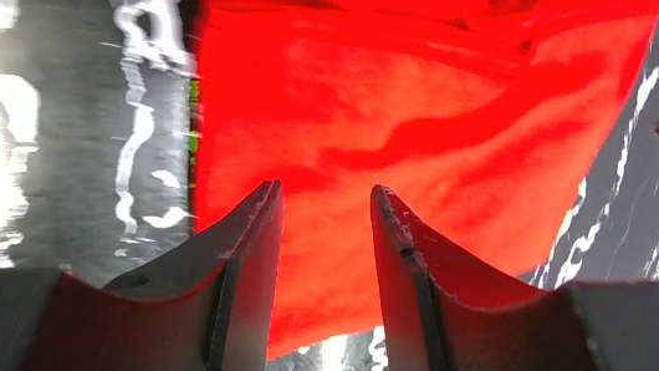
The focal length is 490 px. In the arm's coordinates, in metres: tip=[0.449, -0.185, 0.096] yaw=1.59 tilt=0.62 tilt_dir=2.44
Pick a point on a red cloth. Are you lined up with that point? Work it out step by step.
Red cloth: at (428, 30)
Where the gripper would land if it went straight down: (261, 121)
Error right in the picture: about 0.075 m
Error up in the picture: about 0.034 m
Picture right, in the arm's axes = (cos(yaw), sin(yaw)) = (cos(1.59), sin(1.59)) = (-0.019, 1.000)
Picture up, in the arm's axes = (-sin(yaw), cos(yaw)) = (-1.000, -0.019)
Move = error right * picture right + error up * picture up = 0.075 * (-0.019, 1.000) + 0.034 * (-1.000, -0.019) = (-0.035, 0.074) m
Goal = tip + move = (0.449, -0.185) + (-0.035, 0.074) = (0.414, -0.111) m
Distance to move = sqrt((-0.035)^2 + 0.074^2) = 0.082 m
Lined up (within 0.02 m)? 0.082 >= 0.02, so no
